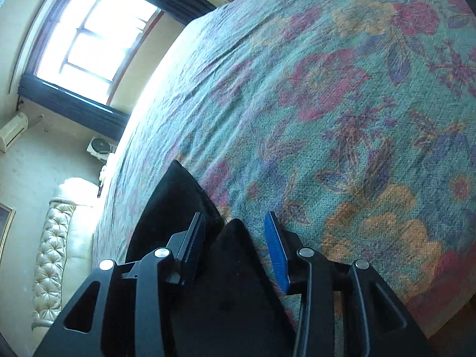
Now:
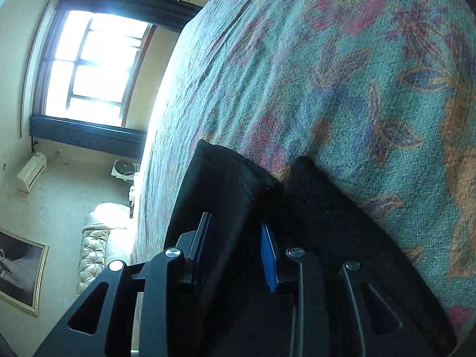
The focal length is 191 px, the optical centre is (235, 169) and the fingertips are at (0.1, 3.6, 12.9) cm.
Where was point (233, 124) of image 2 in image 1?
[201, 156]
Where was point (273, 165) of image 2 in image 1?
[219, 202]
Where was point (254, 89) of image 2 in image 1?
[222, 134]
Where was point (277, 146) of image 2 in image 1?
[225, 189]
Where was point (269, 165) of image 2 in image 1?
[217, 200]
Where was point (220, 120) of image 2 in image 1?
[193, 147]
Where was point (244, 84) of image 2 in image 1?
[217, 125]
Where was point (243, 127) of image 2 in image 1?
[207, 163]
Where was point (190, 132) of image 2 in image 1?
[168, 143]
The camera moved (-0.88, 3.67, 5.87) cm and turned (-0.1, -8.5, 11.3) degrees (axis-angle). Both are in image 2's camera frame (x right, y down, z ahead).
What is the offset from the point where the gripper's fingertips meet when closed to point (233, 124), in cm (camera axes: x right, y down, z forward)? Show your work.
Match in image 1: (201, 156)
Lens distortion: small
Without the rotation = (201, 156) rotated by (0.1, 8.5, -11.3) degrees = (228, 160)
Parallax in y = 160 - 124 = 36 px
Pixels from centre = 160 - 169 = -9 px
Depth = (focal length * move down - pixels from centre * move ahead) / parallax = (191 * 3.67 - (-9) * 5.87) / 36 = (700.97 - (-52.83)) / 36 = 753.8 / 36 = 20.9 cm
Right of the camera = (x - centre x) * depth / focal length = (233 - 235) * 20.9 / 191 = -0.2 cm
Down from the camera = (y - centre y) * depth / focal length = (124 - 169) * 20.9 / 191 = -4.9 cm
From the fingertips = (right, down, depth) - fingertips = (-0.2, -4.9, 20.9) - (0.1, 3.6, 12.9) = (-0.3, -8.5, 8.0) cm
Would closing now pinch that exact spot? no
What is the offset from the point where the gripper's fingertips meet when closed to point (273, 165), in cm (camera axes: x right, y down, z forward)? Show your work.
Match in image 1: (219, 202)
Lens distortion: small
Without the rotation = (219, 202) rotated by (0.1, 8.5, -11.3) degrees = (254, 201)
Parallax in y = 201 - 165 = 36 px
Pixels from centre = 201 - 169 = 32 px
Depth = (focal length * move down - pixels from centre * move ahead) / parallax = (191 * 3.67 - 32 * 5.87) / 36 = (700.97 - 187.84) / 36 = 513.13 / 36 = 14.3 cm
Right of the camera = (x - centre x) * depth / focal length = (273 - 235) * 14.3 / 191 = 2.8 cm
Down from the camera = (y - centre y) * depth / focal length = (165 - 169) * 14.3 / 191 = -0.3 cm
From the fingertips = (right, down, depth) - fingertips = (2.8, -0.3, 14.3) - (0.1, 3.6, 12.9) = (2.7, -3.9, 1.4) cm
Would closing now pinch that exact spot? no
